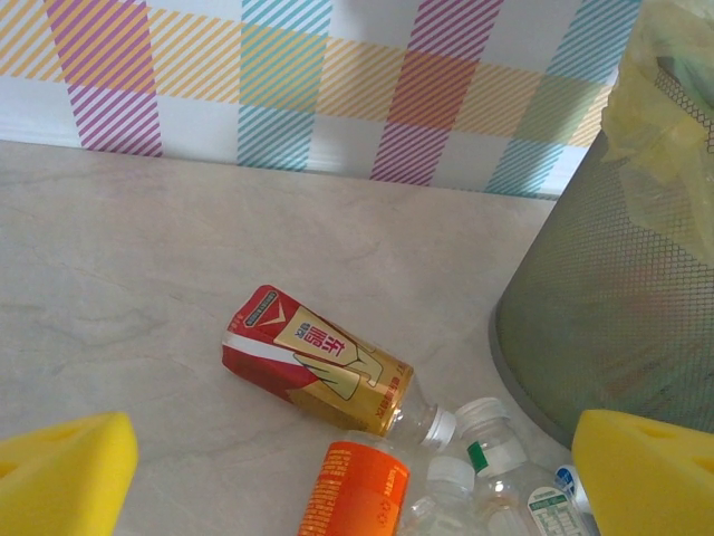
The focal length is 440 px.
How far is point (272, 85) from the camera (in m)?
0.483
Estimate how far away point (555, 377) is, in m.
0.350
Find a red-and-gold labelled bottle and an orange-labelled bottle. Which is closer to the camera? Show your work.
Red-and-gold labelled bottle: pixel (319, 364), depth ~ 31.0 cm
Orange-labelled bottle: pixel (357, 491), depth ~ 26.1 cm
Compare the depths: 26.1 < 31.0
Closer: orange-labelled bottle
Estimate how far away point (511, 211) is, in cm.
60.3
